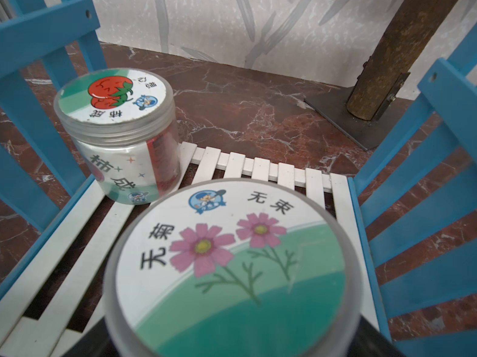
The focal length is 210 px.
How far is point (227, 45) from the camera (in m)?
0.466
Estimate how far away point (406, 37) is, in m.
0.271
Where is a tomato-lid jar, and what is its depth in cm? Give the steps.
Location: (115, 106)
Edge pixels: (82, 157), (174, 106)
Span in the image = sqrt((174 - 82)**2 + (157 - 106)**2) = 105 px
Physical span ~ 7.9 cm
Depth = focal length * physical span / span in the image = 210 * 7.9 / 105 = 15.8 cm
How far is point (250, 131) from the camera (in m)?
0.318
